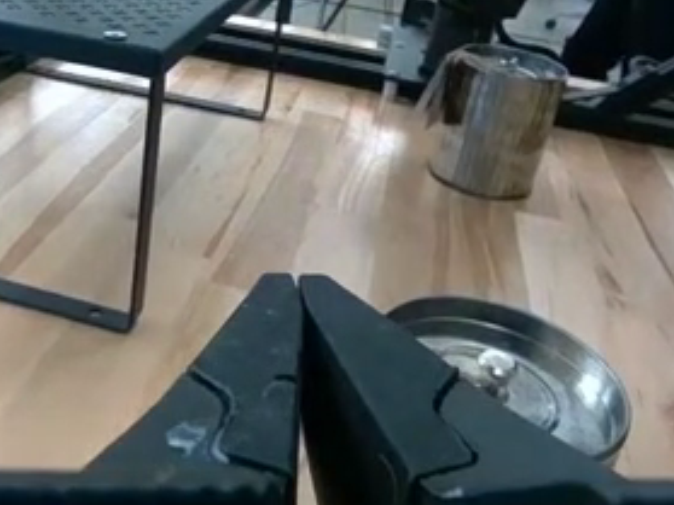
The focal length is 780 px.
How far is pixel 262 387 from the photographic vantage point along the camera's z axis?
73 mm

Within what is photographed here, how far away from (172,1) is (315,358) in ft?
1.087

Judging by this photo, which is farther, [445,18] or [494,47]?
[445,18]

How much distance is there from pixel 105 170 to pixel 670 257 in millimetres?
384

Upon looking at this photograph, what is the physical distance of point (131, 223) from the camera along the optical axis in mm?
459

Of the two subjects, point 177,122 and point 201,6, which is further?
point 177,122

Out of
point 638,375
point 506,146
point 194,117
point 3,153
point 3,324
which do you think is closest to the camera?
point 3,324

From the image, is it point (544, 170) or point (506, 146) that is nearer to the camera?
point (506, 146)

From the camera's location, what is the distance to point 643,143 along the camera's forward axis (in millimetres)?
766

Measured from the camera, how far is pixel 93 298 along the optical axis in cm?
38.8

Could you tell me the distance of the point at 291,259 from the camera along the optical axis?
18.21 inches

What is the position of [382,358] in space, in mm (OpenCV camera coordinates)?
(4, 10, 81)

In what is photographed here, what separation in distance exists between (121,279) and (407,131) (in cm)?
34.6

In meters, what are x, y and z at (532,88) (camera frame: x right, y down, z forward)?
(0.132, -0.114, 0.553)

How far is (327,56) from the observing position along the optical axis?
77.2 centimetres

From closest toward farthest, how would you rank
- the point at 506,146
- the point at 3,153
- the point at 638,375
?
the point at 638,375
the point at 3,153
the point at 506,146

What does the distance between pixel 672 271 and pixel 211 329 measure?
1.042 feet

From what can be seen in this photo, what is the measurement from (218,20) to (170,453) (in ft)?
1.155

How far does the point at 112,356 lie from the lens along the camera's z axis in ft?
1.158

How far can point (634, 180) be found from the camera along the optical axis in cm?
68.0

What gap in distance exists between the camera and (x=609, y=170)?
68.7cm

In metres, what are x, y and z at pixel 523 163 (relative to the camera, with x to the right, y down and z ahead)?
(0.131, -0.065, 0.582)

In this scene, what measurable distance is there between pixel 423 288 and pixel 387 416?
1.295ft
